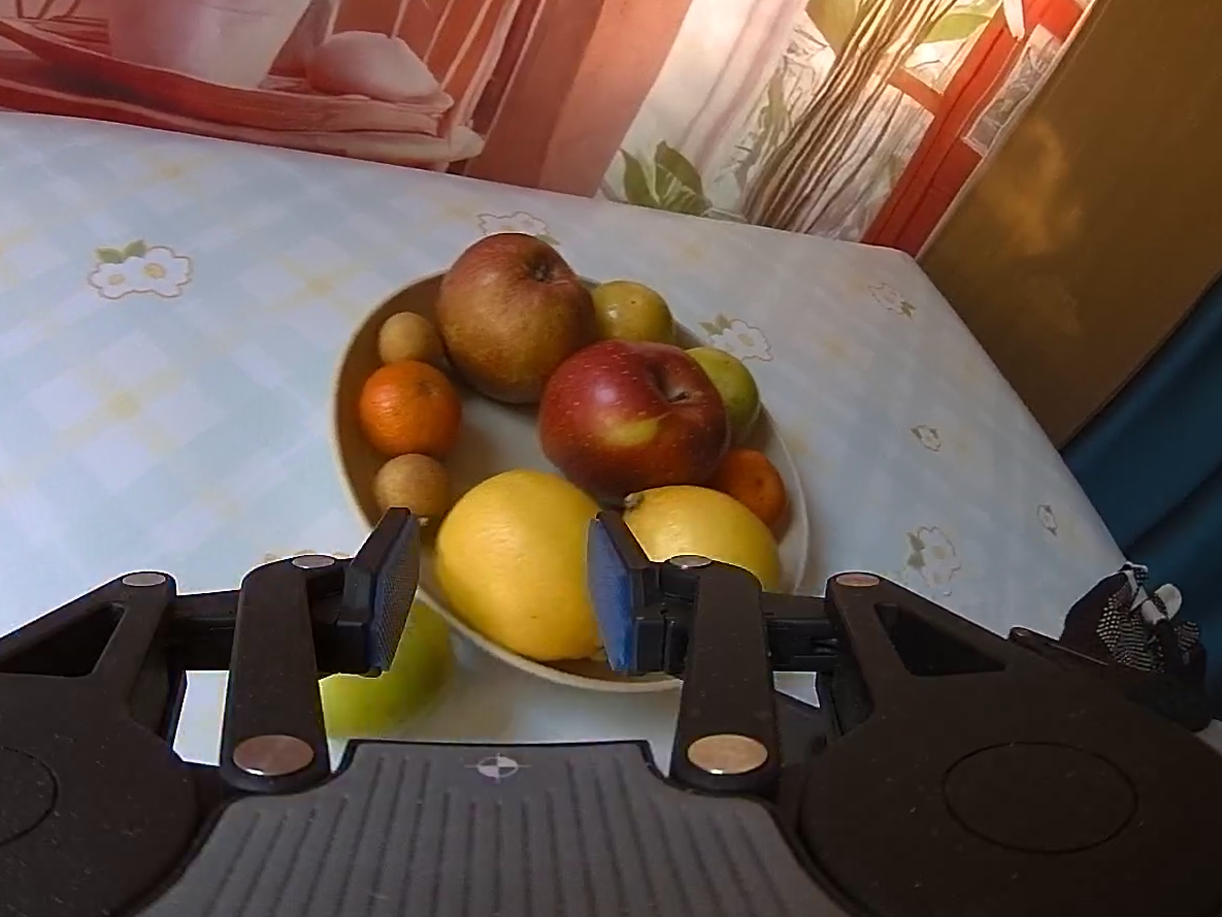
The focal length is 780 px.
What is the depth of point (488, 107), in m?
0.53
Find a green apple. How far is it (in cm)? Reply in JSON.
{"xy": [631, 310], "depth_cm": 32.1}
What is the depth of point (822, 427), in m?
0.39
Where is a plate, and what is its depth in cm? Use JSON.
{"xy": [500, 436], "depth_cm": 30.3}
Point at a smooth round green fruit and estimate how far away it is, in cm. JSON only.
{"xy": [362, 706], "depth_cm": 18.2}
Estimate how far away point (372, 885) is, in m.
0.05
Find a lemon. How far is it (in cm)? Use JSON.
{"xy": [512, 543], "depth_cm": 21.4}
